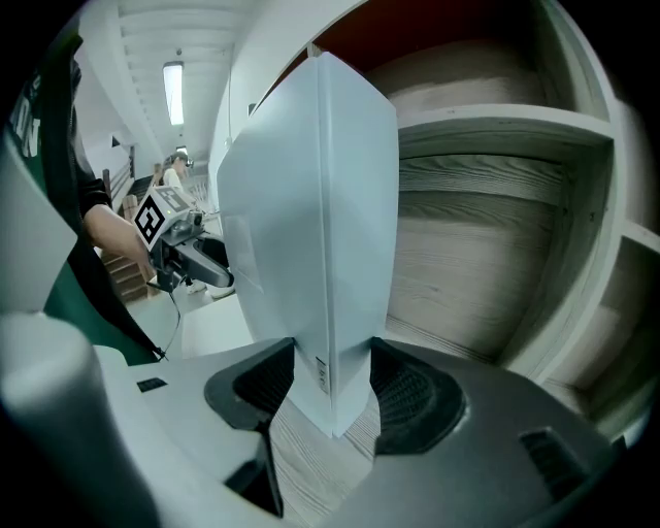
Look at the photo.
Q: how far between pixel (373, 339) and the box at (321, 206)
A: 3.4 inches
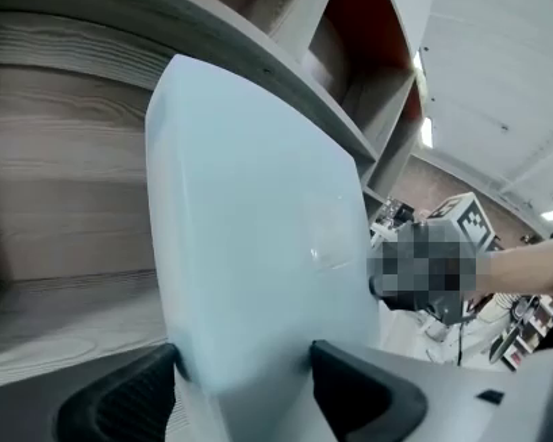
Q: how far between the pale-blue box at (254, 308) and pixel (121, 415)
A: 2.2 inches
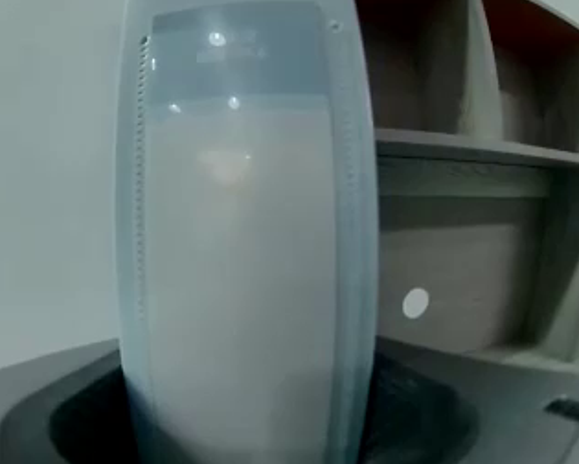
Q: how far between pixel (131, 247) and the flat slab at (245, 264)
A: 1.2 inches
